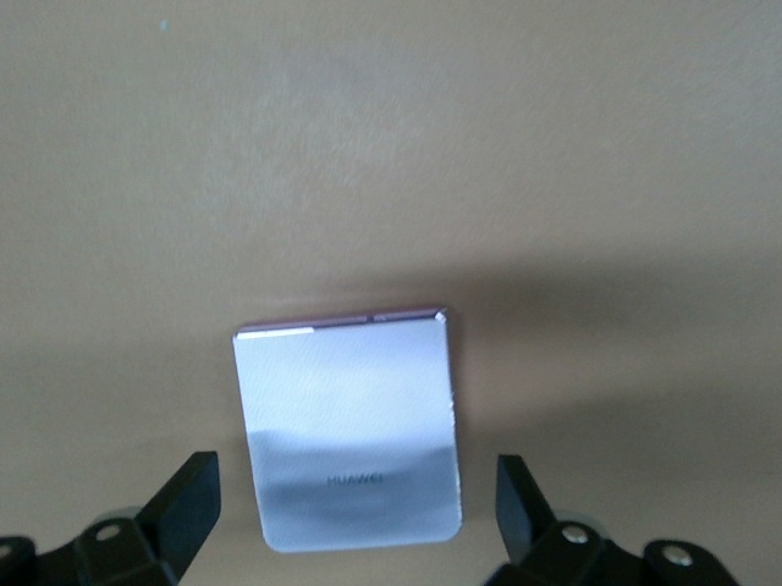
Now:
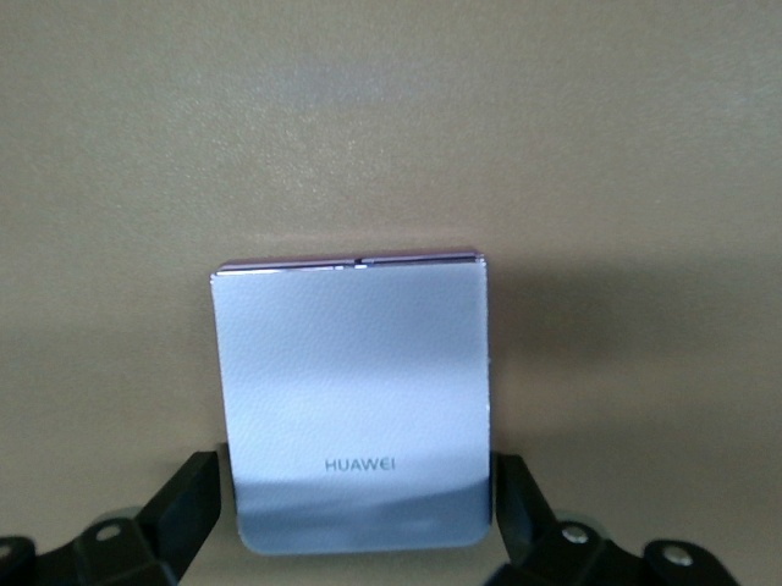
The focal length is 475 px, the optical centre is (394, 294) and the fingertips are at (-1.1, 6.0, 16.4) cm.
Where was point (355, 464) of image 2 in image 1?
[351, 479]
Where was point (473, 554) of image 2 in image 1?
[455, 547]
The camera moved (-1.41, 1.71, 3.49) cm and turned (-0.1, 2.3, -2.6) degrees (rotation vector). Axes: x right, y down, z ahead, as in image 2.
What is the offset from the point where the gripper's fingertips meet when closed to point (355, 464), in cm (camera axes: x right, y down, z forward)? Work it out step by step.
Match in image 1: (351, 479)
Lens distortion: small
With the camera's turn undone = (351, 479) rotated by (0.1, -2.3, 2.6) degrees = (323, 476)
Parallax in x = 323 − 355 = -32 px
Pixels from centre = 323 − 394 = -71 px
Depth = (focal length × move right − pixels from centre × move ahead) ÷ parallax = (475 × (-1.41) − (-71) × 3.49) ÷ (-32) = (-669.75 − (-247.79)) ÷ (-32) = -421.96 ÷ (-32) = 13.2 cm
Right of the camera = (x − centre x) × depth ÷ focal length = (355 − 394) × 13.2 ÷ 475 = -1.1 cm
Down from the camera = (y − centre y) × depth ÷ focal length = (464 − 294) × 13.2 ÷ 475 = 4.7 cm
Offset = (right, down, depth) − fingertips = (-1.1, 4.7, 13.2) − (-1.1, 6.0, 16.4) = (0.0, -1.3, -3.2) cm
If I closed now, would that point be between the fingertips? maybe
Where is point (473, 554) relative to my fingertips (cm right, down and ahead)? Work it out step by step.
Match in image 1: (455, 547)
Lens distortion: small
With the camera's turn undone = (455, 547) rotated by (0.1, -2.3, 2.6) degrees = (424, 547)
Parallax in x = 424 − 473 = -49 px
Pixels from centre = 424 − 394 = 30 px
Depth = (focal length × move right − pixels from centre × move ahead) ÷ parallax = (475 × (-1.41) − 30 × 3.49) ÷ (-49) = (-669.75 − 104.7) ÷ (-49) = -774.45 ÷ (-49) = 15.8 cm
Right of the camera ≈ 2.7 cm
Down from the camera ≈ 8.8 cm
Offset = (right, down, depth) − fingertips = (2.7, 8.8, 15.8) − (-1.1, 6.0, 16.4) = (3.8, 2.8, -0.6) cm
If I closed now, would that point be between the fingertips? no
